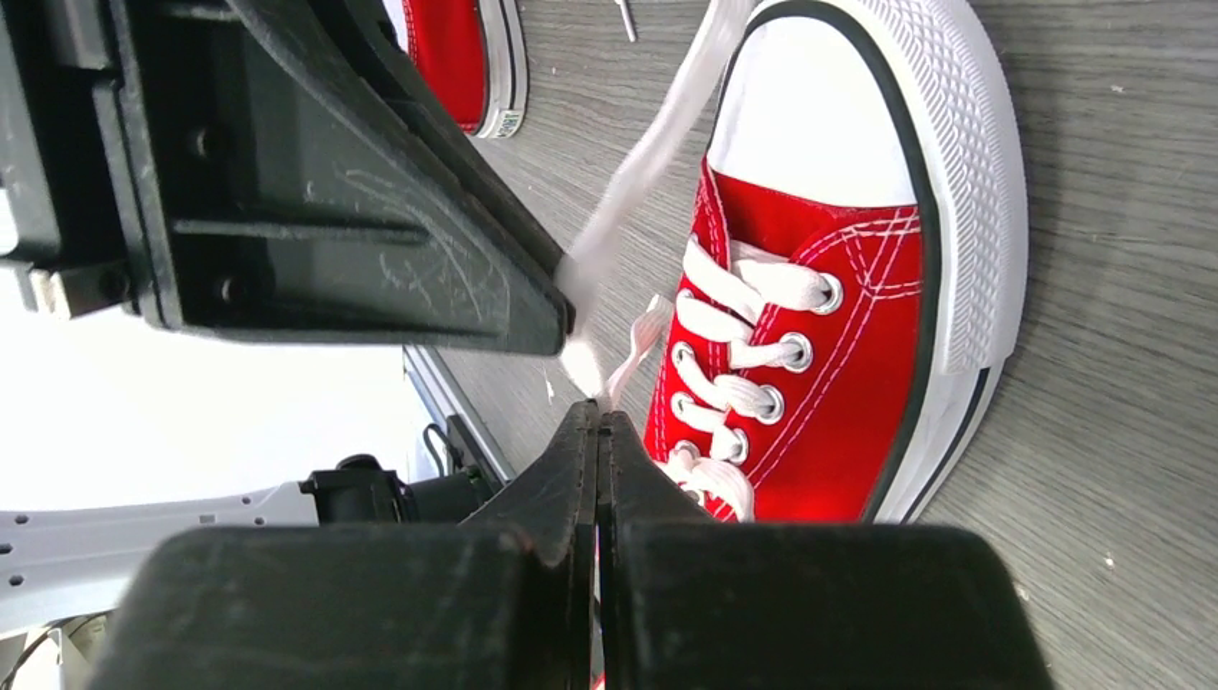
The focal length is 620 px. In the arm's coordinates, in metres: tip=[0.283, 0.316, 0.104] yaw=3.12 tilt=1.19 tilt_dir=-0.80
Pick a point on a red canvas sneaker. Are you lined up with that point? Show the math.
Red canvas sneaker: pixel (856, 276)
Spot straight below the gripper: (726, 397)
Gap right in the picture ≈ 0.032 m
Gap up in the picture ≈ 0.035 m
Picture right, in the arm's axes = (cos(yaw), sin(yaw)) = (cos(3.12), sin(3.12)) = (-1.000, 0.022)
Picture up, in the arm's axes = (-sin(yaw), cos(yaw)) = (-0.022, -1.000)
Move = gap right · picture right + gap up · picture up = 0.032 · (-1.000, 0.022) + 0.035 · (-0.022, -1.000) = (-0.033, -0.034) m
Target = tip + move = (0.283, 0.316) + (-0.033, -0.034) = (0.250, 0.282) m
Length of the move = √((-0.033)² + (-0.034)²) = 0.047 m
Lined up (within 0.02 m)? 0.047 ≥ 0.02, so no
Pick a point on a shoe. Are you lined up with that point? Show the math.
Shoe: pixel (458, 35)
Spot straight below the gripper: (726, 397)
Gap right in the picture ≈ -0.234 m
Gap up in the picture ≈ 0.154 m
Picture right, in the arm's axes = (cos(yaw), sin(yaw)) = (cos(3.12), sin(3.12)) = (-1.000, 0.022)
Picture up, in the arm's axes = (-sin(yaw), cos(yaw)) = (-0.022, -1.000)
Move = gap right · picture right + gap up · picture up = -0.234 · (-1.000, 0.022) + 0.154 · (-0.022, -1.000) = (0.231, -0.159) m
Target = tip + move = (0.283, 0.316) + (0.231, -0.159) = (0.514, 0.157) m
Length of the move = √(0.231² + (-0.159)²) = 0.280 m
Lined up (within 0.02 m)? 0.280 ≥ 0.02, so no
